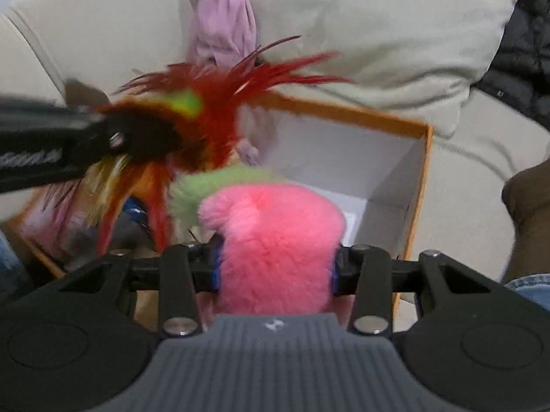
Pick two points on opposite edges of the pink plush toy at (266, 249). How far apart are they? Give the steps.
Real size ≈ 3.9 cm
Opposite edges: (220, 251), (339, 247)
Size in pixels = √((339 − 220)² + (251 − 247)²) = 119 px
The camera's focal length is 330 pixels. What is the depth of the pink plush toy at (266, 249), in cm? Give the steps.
Distance from the camera = focal length × real size ÷ size in pixels = 330 × 3.9 ÷ 119 = 10.8 cm
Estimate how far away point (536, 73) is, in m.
0.372
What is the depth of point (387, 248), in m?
0.280
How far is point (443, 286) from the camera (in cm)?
6.9
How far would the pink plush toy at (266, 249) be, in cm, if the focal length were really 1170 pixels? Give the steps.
Distance from the camera = focal length × real size ÷ size in pixels = 1170 × 3.9 ÷ 119 = 38.3 cm
